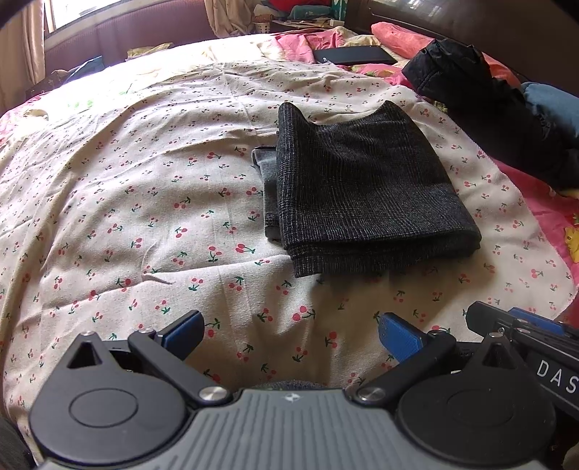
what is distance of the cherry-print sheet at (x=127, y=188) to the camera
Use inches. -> 10.3 in
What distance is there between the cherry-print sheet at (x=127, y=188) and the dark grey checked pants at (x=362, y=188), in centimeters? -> 25.9 cm
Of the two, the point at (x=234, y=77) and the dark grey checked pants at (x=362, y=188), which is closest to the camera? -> the dark grey checked pants at (x=362, y=188)
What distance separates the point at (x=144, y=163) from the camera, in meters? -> 0.300 m
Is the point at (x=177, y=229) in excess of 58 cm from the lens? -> no
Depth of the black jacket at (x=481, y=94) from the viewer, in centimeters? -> 27.6 cm
